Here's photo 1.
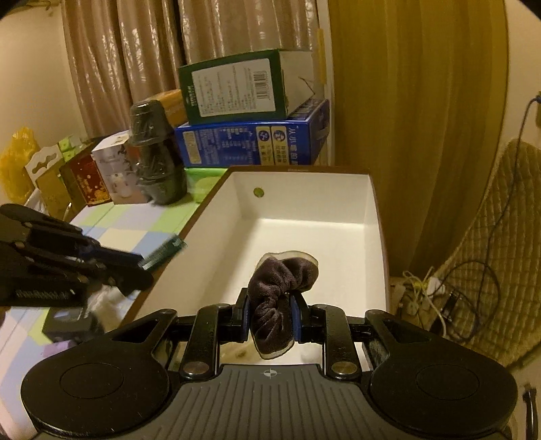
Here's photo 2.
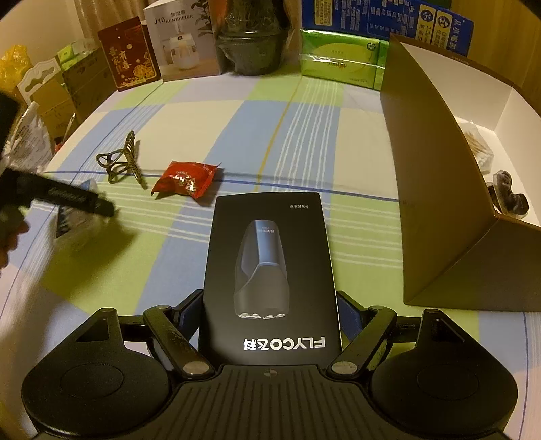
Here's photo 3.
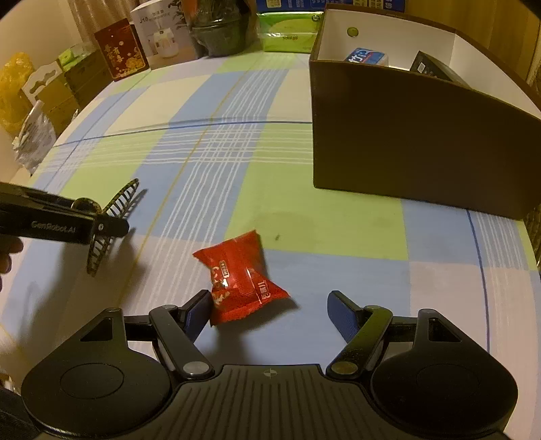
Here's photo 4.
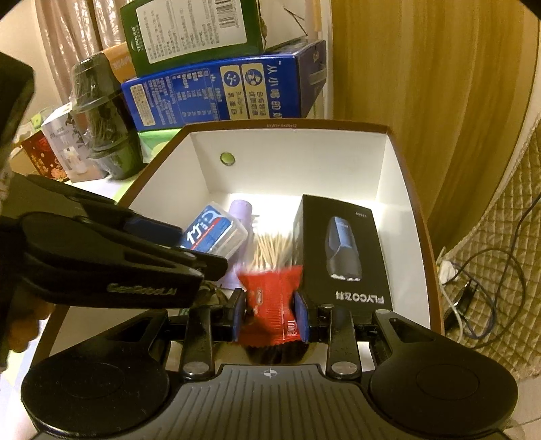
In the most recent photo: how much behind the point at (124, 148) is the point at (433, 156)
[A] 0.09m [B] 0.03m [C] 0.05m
[A]
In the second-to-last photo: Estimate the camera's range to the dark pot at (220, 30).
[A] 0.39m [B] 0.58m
[A]
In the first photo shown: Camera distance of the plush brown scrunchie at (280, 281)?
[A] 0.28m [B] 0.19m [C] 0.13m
[C]
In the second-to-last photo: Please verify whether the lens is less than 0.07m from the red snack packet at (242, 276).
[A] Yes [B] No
[B]
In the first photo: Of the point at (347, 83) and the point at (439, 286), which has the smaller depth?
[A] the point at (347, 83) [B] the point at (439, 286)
[A]
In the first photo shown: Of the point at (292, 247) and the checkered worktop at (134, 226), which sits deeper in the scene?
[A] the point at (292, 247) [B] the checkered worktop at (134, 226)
[B]
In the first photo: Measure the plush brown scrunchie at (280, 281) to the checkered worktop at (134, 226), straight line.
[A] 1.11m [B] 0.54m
[B]
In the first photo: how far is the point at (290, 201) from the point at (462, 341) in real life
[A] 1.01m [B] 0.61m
[B]
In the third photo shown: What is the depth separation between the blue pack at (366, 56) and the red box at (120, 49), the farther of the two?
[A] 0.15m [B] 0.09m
[A]
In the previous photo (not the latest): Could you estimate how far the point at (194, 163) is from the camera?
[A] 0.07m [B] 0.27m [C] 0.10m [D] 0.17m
[B]
